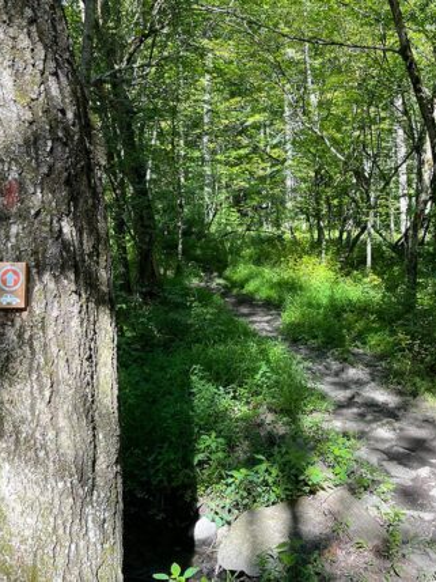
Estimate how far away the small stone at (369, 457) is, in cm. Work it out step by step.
Edges: (356, 451), (386, 460)
Actual size: about 30.6 cm
Apparent size = sqrt((386 - 356)^2 + (460 - 451)^2) = 31 px
Focal length: about 460 px
Depth = focal length * actual size / apparent size = 460 * 30.6 / 31 = 454.1 cm
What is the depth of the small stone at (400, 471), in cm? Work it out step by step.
Edges: (381, 462), (414, 477)
Actual size: about 34.6 cm
Apparent size = sqrt((414 - 381)^2 + (477 - 462)^2) = 36 px
Depth = focal length * actual size / apparent size = 460 * 34.6 / 36 = 442.1 cm
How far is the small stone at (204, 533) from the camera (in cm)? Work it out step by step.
Edges: (205, 516), (205, 546)
Actual size: about 26.2 cm
Apparent size = 546 - 516 = 30 px
Depth = focal length * actual size / apparent size = 460 * 26.2 / 30 = 401.7 cm
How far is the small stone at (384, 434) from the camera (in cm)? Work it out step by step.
Edges: (369, 433), (396, 435)
Actual size: about 29.8 cm
Apparent size = sqrt((396 - 369)^2 + (435 - 433)^2) = 27 px
Depth = focal length * actual size / apparent size = 460 * 29.8 / 27 = 507.7 cm
